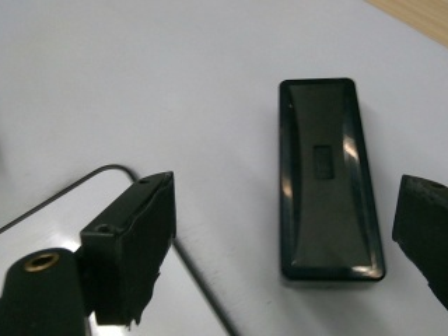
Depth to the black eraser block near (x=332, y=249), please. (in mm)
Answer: Roughly 146 millimetres from the viewpoint.
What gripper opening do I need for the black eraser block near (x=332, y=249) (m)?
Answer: My estimate is 0.048 metres.
